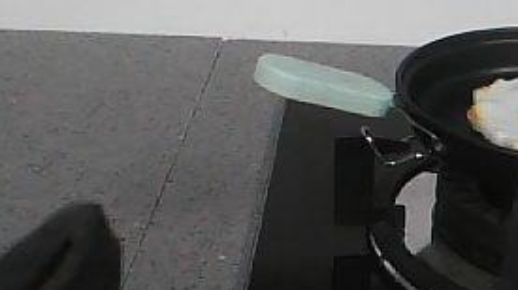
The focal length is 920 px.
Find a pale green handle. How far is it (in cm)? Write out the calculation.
Pixel: (294, 78)
Edges: (255, 70), (393, 101)
Apparent size = sqrt((393 - 255)^2 + (101 - 70)^2) = 141 px
Physical size ≈ 6.3 cm
Distance from the camera = focal length * physical size / apparent size = 920 * 6.3 / 141 = 41.1 cm
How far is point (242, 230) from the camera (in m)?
0.50
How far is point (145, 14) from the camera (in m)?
0.74
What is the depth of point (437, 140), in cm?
42.4
